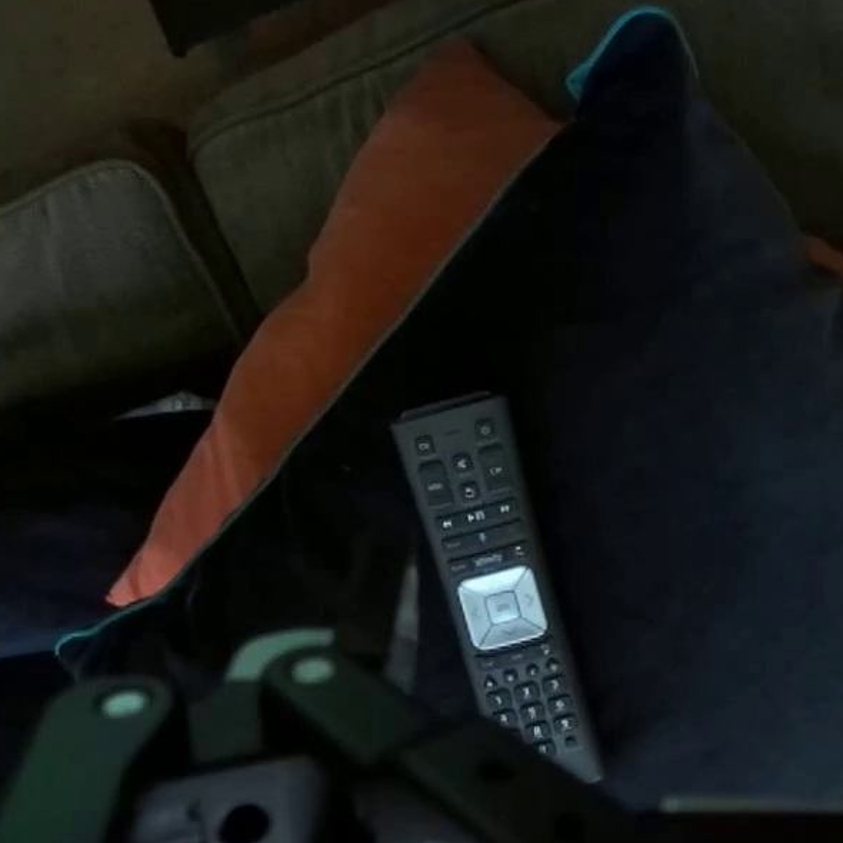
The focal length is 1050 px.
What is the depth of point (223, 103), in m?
0.783
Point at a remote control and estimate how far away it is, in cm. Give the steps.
Pixel: (457, 446)
Edges: (451, 609), (549, 583)
Span in the image = sqrt((549 - 451)^2 + (609 - 583)^2) = 101 px
Real span ≈ 4.4 cm
Distance from the camera = focal length * real span / span in the image = 1050 * 4.4 / 101 = 45.7 cm
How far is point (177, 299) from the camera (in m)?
0.766
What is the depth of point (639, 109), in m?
0.458
